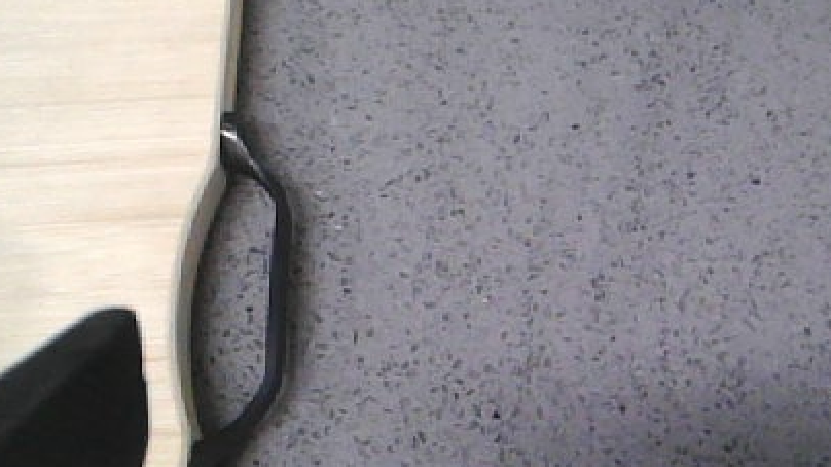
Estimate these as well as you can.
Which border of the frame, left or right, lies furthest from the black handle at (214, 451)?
Right
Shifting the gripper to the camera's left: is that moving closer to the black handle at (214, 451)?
Yes
